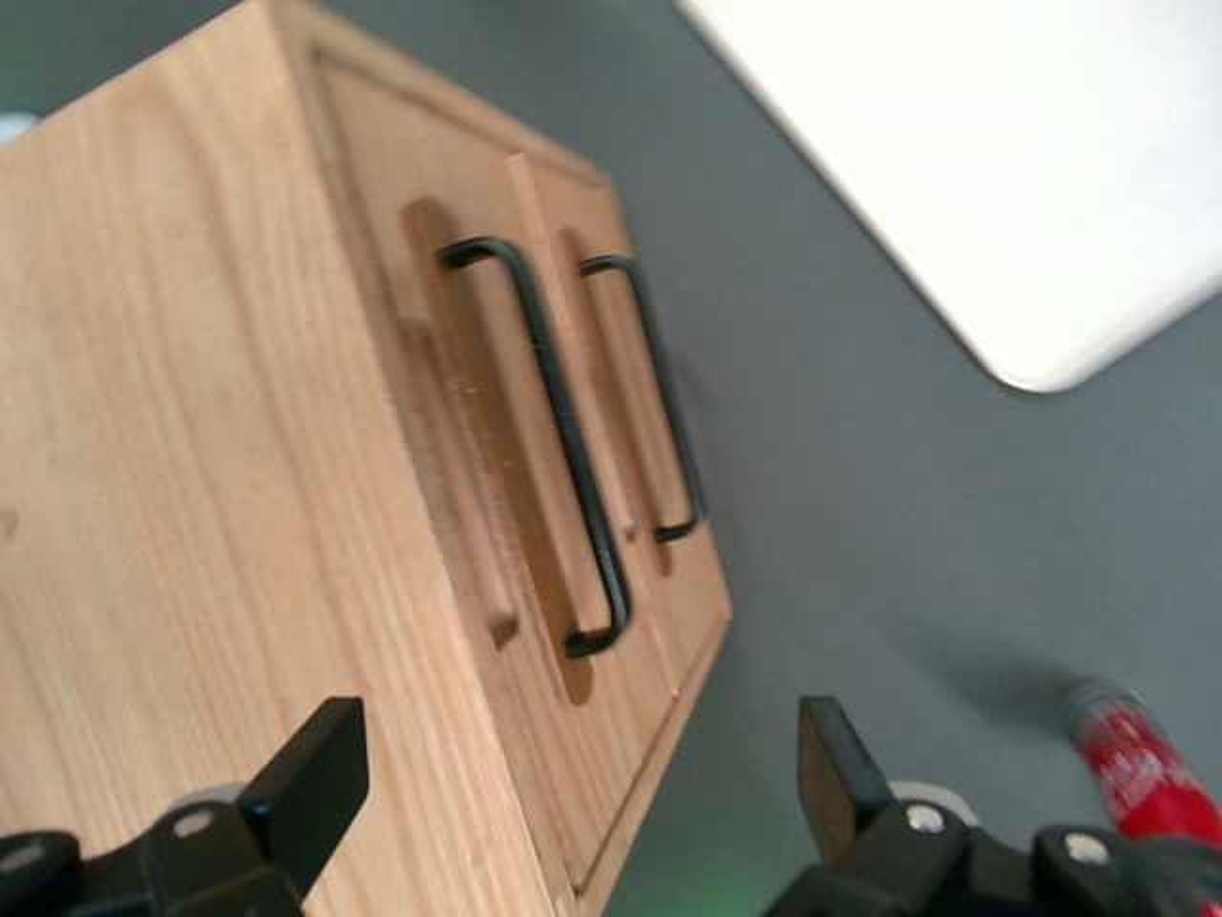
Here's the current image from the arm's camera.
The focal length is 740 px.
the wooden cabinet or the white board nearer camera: wooden cabinet
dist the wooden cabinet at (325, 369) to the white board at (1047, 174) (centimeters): 44.5
